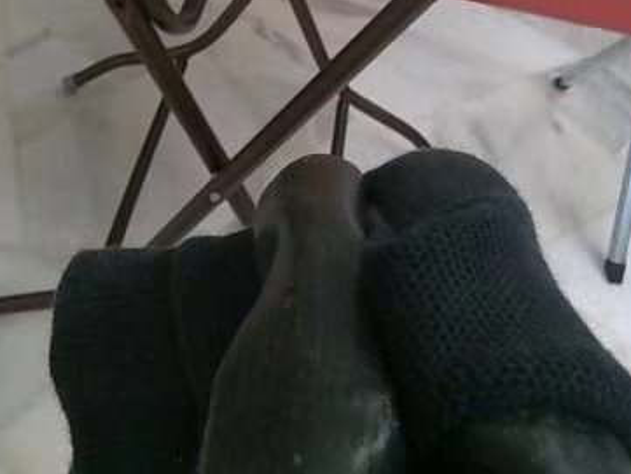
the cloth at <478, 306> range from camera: 6.6 cm
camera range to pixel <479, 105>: 123.9 cm
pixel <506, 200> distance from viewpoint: 8.2 cm
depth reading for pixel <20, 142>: 99.6 cm
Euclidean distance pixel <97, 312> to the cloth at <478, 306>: 6.2 cm
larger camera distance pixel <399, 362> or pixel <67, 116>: pixel <67, 116>
